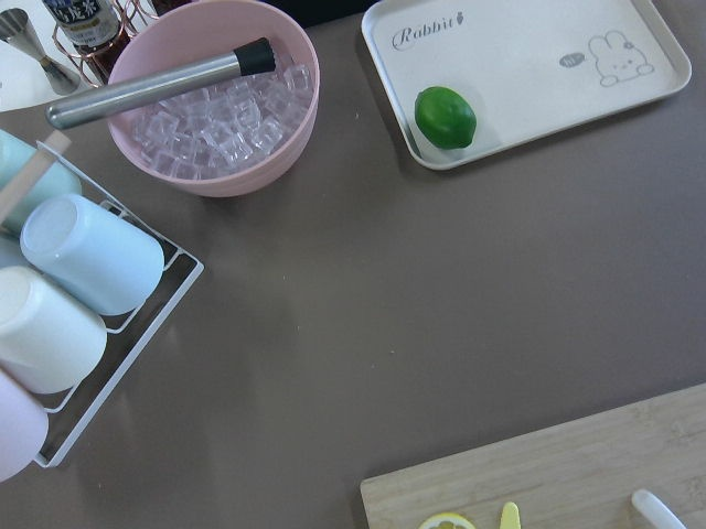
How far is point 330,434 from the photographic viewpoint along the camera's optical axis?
17.83 inches

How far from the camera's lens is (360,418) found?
455mm

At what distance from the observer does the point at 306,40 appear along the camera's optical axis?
47.0 centimetres

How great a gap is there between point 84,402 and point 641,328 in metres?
0.51

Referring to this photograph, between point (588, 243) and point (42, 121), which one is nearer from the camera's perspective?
point (588, 243)

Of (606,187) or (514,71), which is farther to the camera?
(514,71)

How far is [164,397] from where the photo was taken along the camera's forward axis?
47.6cm

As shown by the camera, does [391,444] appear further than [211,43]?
No

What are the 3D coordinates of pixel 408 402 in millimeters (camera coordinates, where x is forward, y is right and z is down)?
(456, 49, 120)

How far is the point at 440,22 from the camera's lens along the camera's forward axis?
1.912 ft

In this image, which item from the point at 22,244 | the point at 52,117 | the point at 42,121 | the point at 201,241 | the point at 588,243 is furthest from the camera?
the point at 42,121

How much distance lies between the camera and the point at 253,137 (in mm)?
472

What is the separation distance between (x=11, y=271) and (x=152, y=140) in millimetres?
177

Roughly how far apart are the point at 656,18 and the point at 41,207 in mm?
631

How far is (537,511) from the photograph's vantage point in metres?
0.41

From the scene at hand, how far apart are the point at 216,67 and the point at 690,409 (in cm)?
50.9

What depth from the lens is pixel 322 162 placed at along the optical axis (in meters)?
0.54

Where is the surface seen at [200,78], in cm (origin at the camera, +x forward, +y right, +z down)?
(47.7, -14.2, -17.6)

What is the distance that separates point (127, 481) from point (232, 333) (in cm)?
15.7

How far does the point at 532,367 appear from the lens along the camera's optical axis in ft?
1.50

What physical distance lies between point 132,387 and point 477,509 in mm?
325

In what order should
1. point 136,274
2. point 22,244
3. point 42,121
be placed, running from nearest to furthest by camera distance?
point 22,244 < point 136,274 < point 42,121

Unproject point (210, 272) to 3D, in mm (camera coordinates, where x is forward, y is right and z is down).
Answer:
(512, -143, 5)
